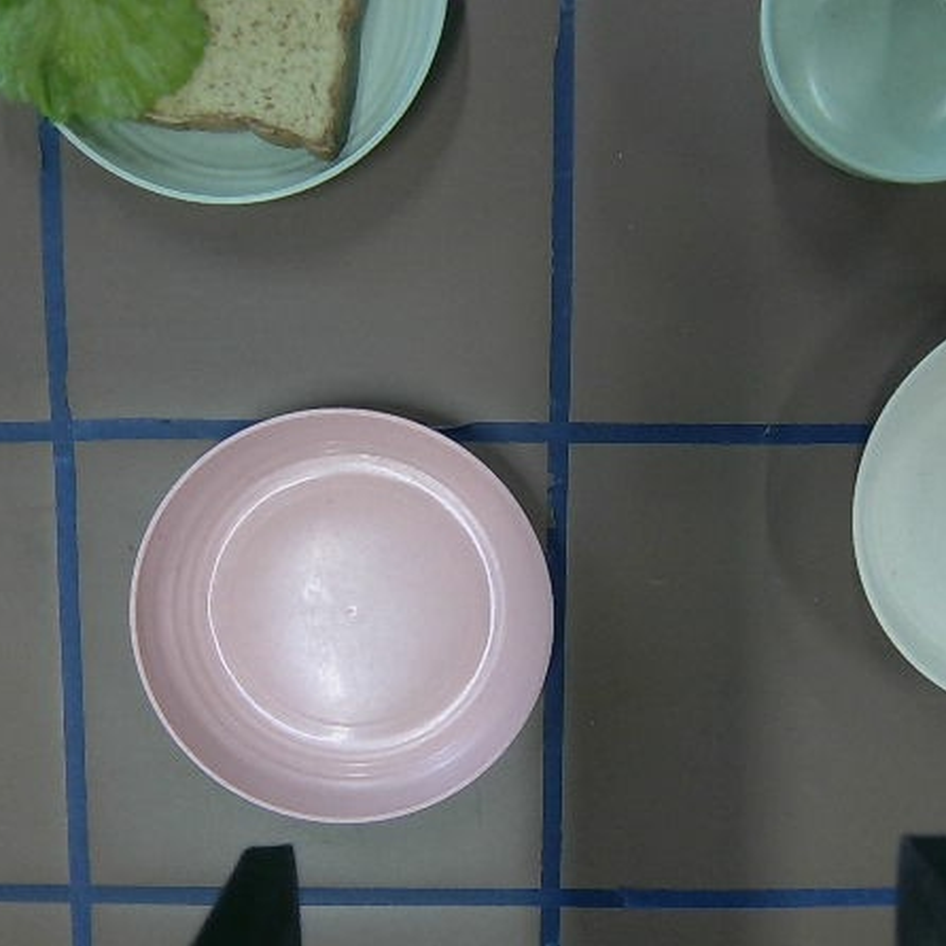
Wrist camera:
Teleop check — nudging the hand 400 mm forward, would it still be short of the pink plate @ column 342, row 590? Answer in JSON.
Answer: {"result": false}
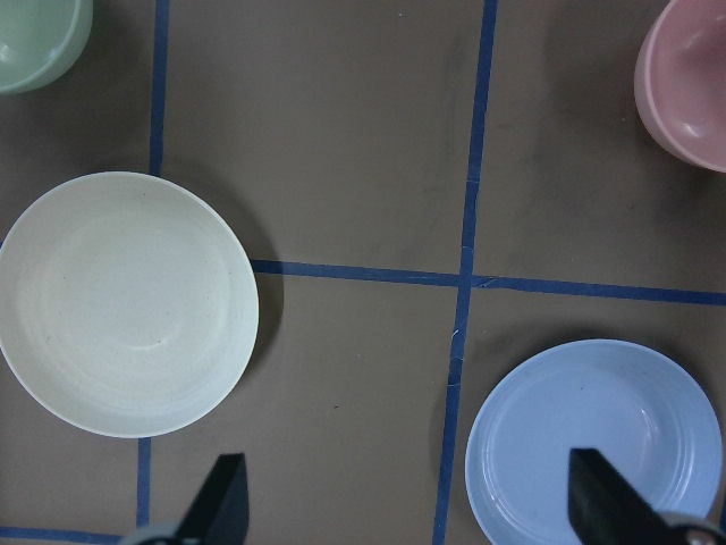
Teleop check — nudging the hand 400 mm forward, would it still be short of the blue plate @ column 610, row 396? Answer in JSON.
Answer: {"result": false}
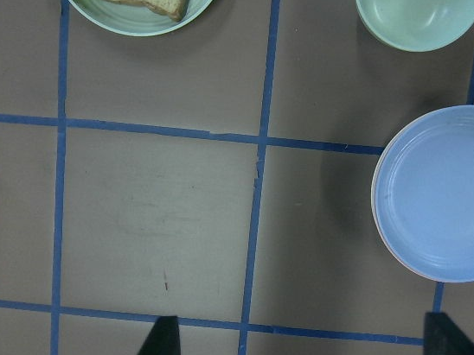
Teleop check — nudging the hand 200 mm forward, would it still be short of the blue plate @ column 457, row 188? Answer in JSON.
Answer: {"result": true}
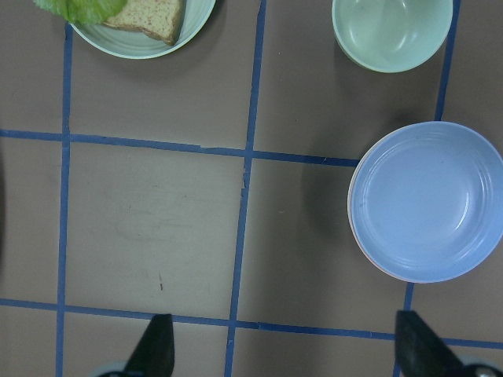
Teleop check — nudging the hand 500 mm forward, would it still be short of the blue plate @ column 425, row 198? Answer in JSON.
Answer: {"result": false}
